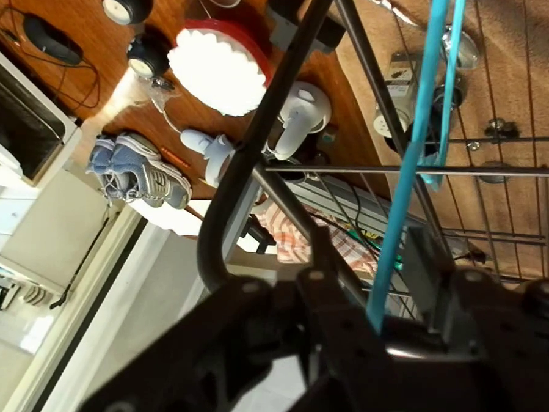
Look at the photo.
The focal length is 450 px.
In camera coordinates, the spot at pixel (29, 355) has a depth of 133.9 inches.
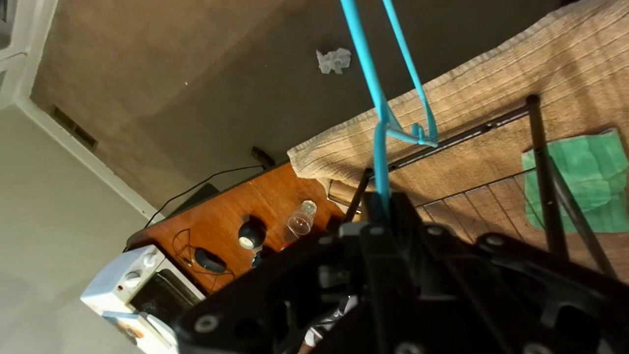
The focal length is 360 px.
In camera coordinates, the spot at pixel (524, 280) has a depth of 4.4 inches.
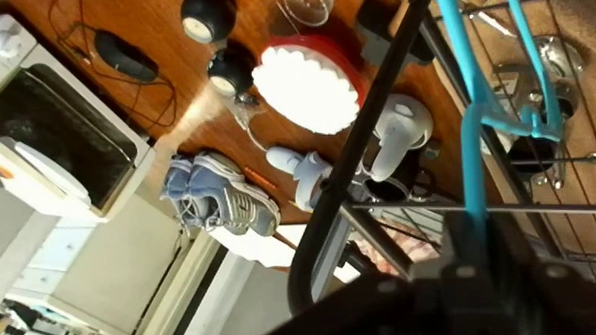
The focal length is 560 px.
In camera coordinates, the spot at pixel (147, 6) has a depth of 32.5 inches.
